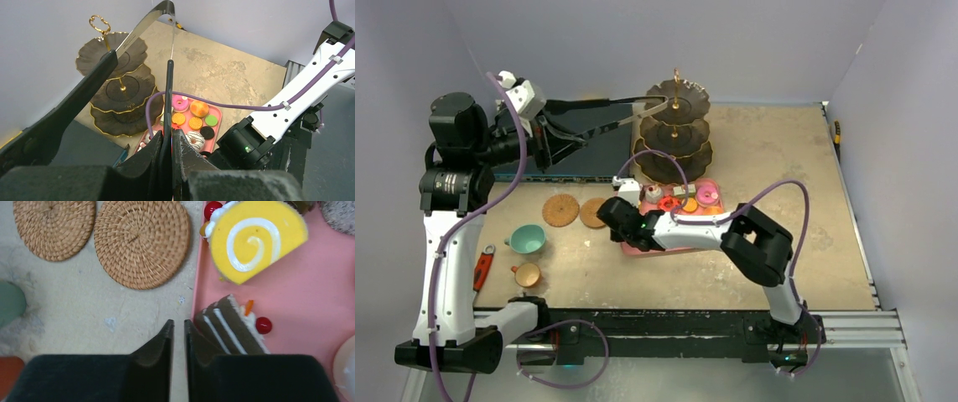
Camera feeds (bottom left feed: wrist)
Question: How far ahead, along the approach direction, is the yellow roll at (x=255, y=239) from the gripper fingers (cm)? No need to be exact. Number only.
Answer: 2

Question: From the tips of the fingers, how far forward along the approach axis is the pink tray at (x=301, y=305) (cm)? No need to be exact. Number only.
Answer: 1

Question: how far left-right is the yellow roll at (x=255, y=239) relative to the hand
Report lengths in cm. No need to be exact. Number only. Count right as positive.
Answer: 5

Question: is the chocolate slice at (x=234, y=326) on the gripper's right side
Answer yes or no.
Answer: Yes.

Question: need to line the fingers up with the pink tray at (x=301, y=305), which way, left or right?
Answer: right

